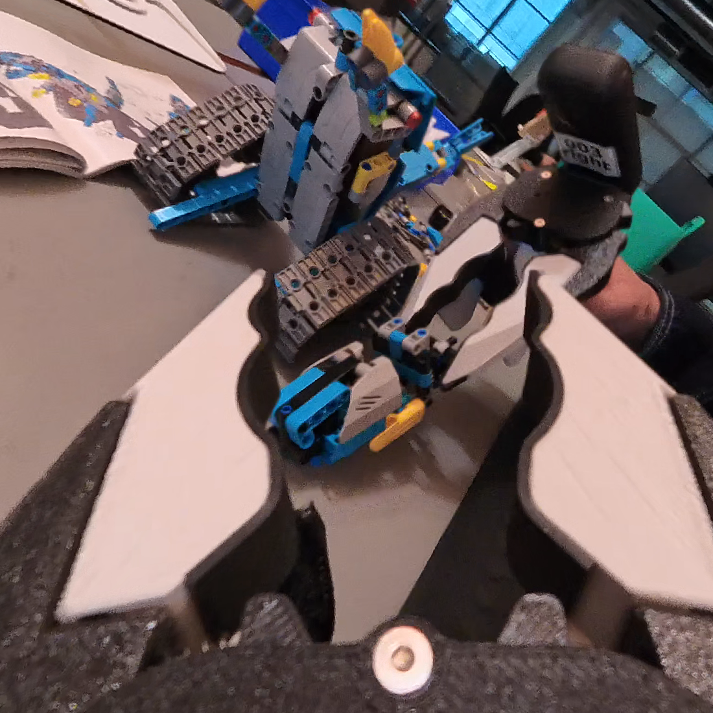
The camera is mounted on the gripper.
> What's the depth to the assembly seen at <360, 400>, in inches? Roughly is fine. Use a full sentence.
The z-distance from the camera to the assembly seen at <360, 400> is 9 inches.
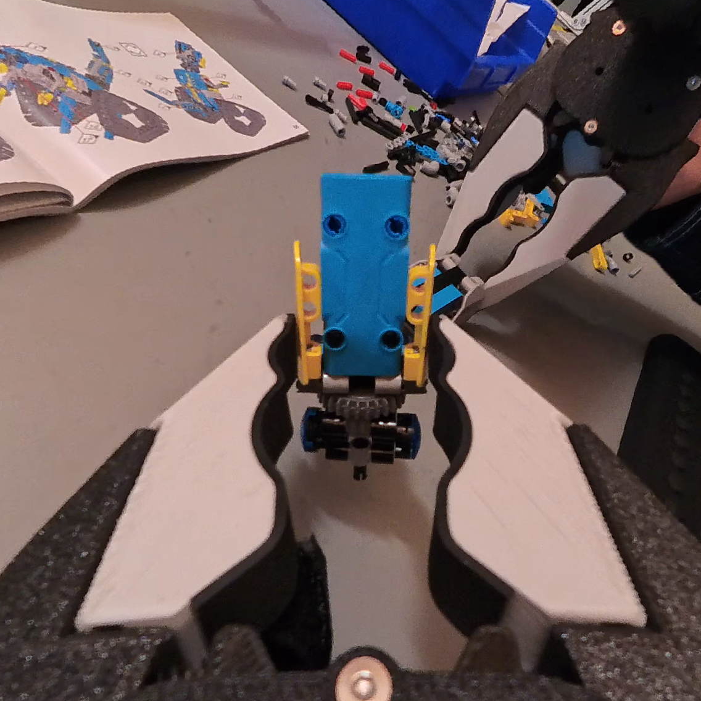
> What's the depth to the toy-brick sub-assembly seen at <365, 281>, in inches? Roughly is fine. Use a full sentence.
The z-distance from the camera to the toy-brick sub-assembly seen at <365, 281> is 5 inches.
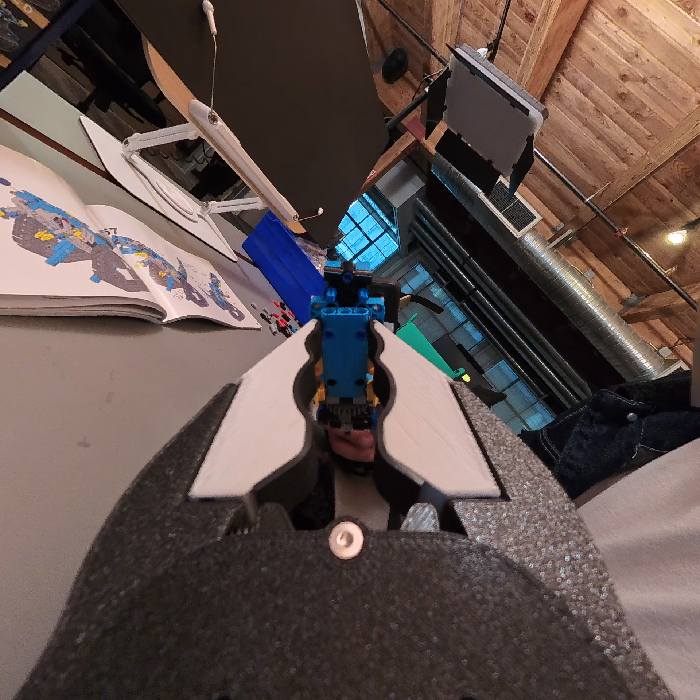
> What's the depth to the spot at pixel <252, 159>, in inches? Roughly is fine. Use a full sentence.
The z-distance from the camera to the spot at pixel <252, 159> is 16 inches.
